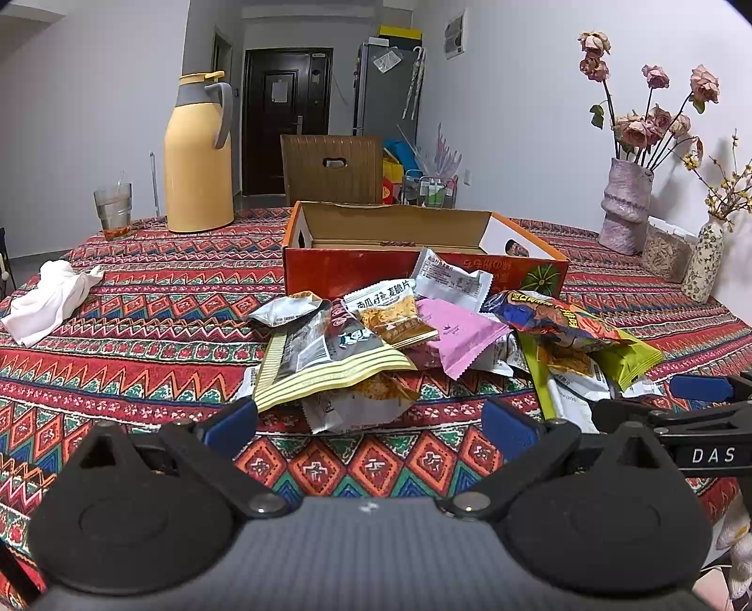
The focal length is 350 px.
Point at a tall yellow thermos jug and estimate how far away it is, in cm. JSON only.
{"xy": [197, 137], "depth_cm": 51.8}
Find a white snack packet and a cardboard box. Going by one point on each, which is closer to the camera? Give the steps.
White snack packet: at (437, 278), depth: about 34.0 cm
Cardboard box: at (325, 236), depth: about 55.3 cm
Depths: 34.0 < 55.3
Closer: white snack packet
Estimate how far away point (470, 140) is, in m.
1.894
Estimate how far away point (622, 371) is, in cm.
23.8
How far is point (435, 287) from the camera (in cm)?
34.2
